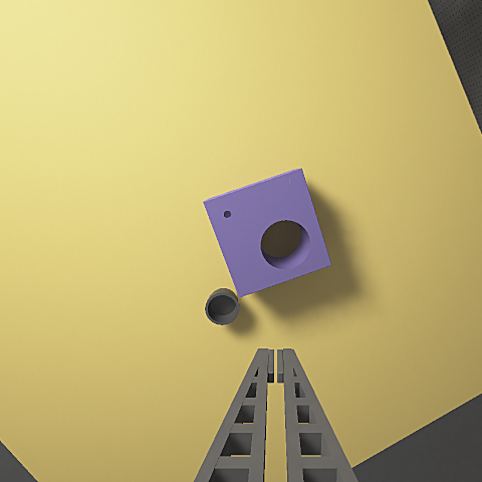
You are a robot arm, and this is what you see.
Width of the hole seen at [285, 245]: 4 centimeters
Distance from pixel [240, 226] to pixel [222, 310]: 10 centimeters
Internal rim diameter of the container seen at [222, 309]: 3 centimeters
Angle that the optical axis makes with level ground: 80 deg
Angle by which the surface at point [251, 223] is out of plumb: 90 deg
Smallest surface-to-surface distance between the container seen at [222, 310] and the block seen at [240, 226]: 1 centimeter
